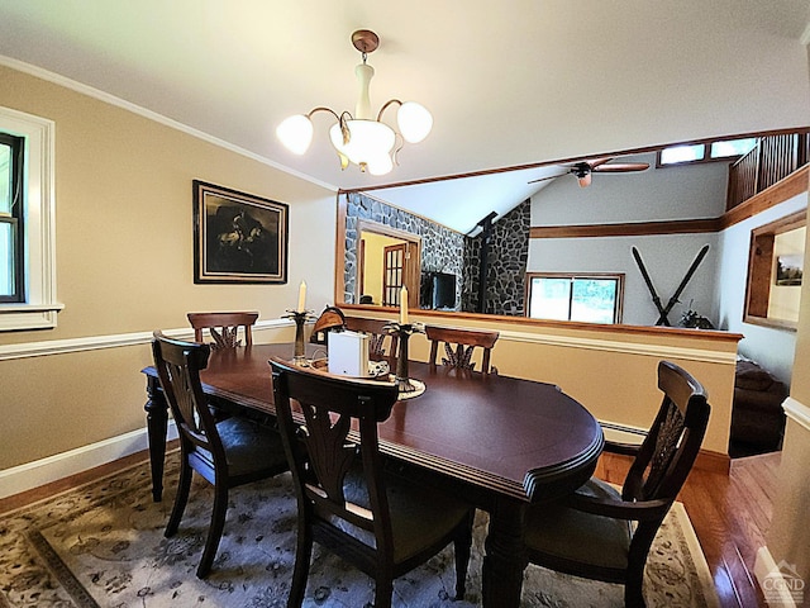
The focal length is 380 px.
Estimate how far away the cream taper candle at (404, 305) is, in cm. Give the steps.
Endpoints: (404, 285), (404, 325)
Physical span ≈ 17.5 cm
Span in pixels = 325 - 285 = 40 px
Depth = focal length · physical span / span in pixels = 380 · 17.5 / 40 = 166.2 cm
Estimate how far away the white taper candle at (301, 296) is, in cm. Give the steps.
Endpoints: (304, 281), (300, 312)
Physical span ≈ 17.3 cm
Span in pixels = √((304 - 300)² + (312 - 281)²) = 31 px
Depth = focal length · physical span / span in pixels = 380 · 17.3 / 31 = 212.1 cm
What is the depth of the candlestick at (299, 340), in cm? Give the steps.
Endpoints: (297, 310), (297, 363)
Physical span ≈ 28.7 cm
Span in pixels = 363 - 310 = 53 px
Depth = focal length · physical span / span in pixels = 380 · 28.7 / 53 = 205.8 cm
